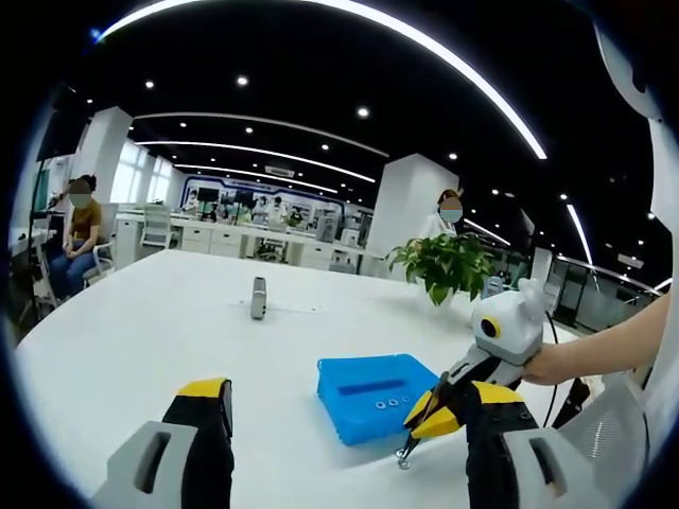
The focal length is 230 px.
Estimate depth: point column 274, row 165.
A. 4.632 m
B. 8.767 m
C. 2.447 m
A. 4.632 m
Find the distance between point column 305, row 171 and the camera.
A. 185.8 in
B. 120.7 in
A. 185.8 in
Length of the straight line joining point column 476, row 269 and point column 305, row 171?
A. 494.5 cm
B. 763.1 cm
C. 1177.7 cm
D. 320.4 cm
A. 494.5 cm
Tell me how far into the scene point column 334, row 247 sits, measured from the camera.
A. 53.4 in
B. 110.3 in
B. 110.3 in
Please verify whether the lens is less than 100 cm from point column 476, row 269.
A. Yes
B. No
A. Yes
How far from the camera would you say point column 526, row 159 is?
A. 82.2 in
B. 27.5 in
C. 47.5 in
A. 82.2 in
